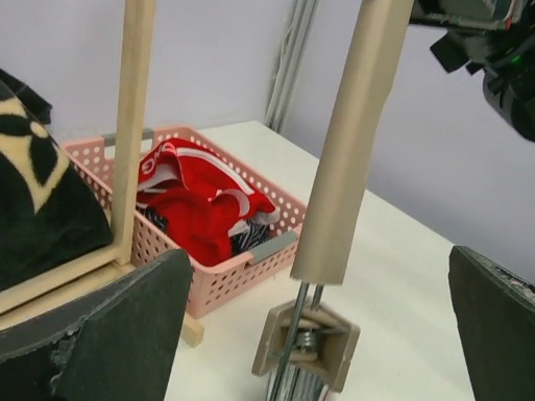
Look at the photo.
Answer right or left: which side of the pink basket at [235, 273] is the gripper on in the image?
right
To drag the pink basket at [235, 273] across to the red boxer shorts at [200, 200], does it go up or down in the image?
up
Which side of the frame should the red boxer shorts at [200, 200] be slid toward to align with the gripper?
right
